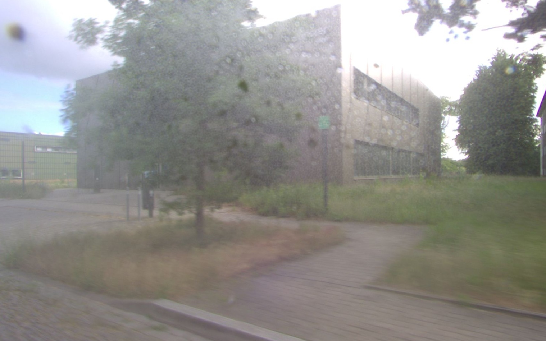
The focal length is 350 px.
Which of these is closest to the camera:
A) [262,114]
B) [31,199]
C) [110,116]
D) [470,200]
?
[262,114]

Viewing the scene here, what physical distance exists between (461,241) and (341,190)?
32.6 ft

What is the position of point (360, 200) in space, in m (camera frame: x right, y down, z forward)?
(3.22, 1.06, 12.88)

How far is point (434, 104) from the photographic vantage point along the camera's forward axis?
1565 inches

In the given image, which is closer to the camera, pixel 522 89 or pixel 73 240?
pixel 73 240

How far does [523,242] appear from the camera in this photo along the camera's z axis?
5.19 metres

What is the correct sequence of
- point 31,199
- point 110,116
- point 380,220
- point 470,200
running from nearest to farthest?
point 110,116 < point 380,220 < point 470,200 < point 31,199

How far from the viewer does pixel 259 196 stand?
46.1 ft

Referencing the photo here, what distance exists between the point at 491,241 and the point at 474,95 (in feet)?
151

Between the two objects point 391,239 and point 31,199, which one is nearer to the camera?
point 391,239

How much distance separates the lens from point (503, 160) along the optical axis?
1635 inches

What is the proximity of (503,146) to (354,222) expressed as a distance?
127 feet

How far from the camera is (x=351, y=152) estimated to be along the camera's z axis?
19545 millimetres

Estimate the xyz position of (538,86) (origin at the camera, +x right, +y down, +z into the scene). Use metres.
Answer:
(34.36, -10.44, 44.75)

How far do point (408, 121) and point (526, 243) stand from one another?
27.3m

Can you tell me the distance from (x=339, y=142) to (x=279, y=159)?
11.2 metres

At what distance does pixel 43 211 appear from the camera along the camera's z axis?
15.6 meters

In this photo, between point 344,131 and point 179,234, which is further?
point 344,131

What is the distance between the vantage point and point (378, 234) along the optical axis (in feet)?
27.0

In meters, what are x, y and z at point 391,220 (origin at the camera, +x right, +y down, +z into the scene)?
(3.41, 1.39, 10.02)

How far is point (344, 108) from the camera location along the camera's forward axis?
19.1 metres

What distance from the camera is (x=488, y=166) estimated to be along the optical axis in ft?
140

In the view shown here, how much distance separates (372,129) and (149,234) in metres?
17.2
